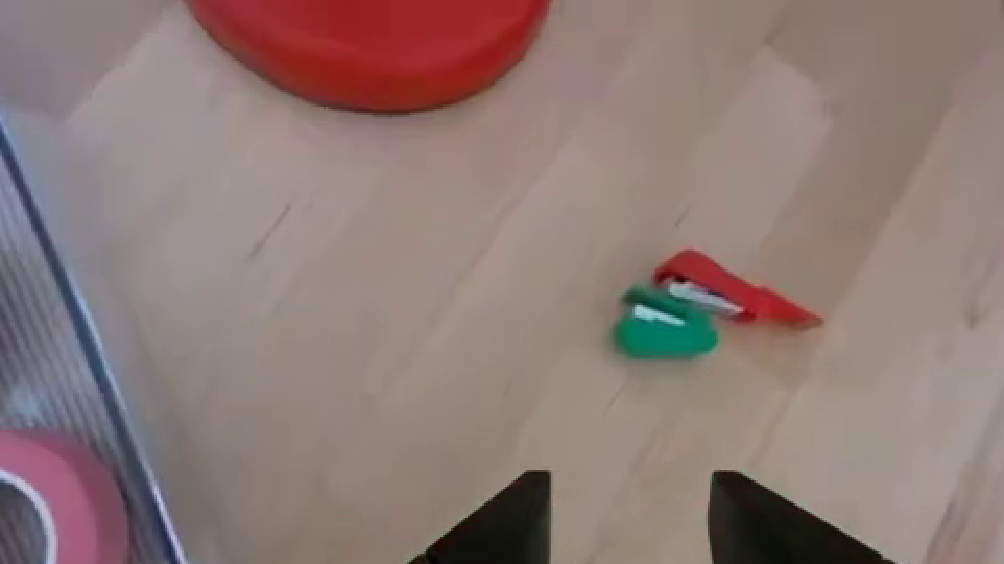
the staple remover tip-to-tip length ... 3.9 cm
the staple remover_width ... 2.5 cm
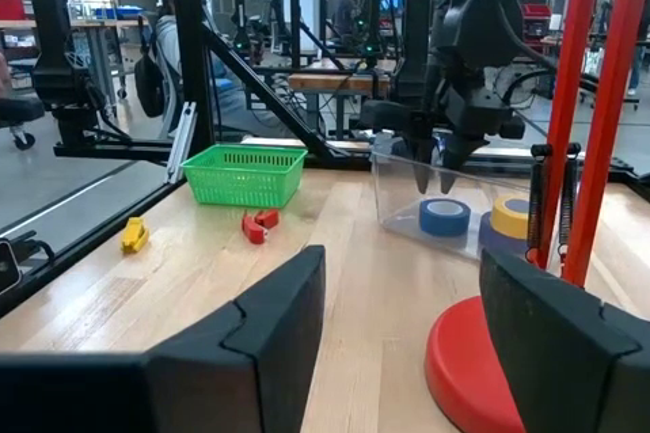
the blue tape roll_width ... 5.7 cm
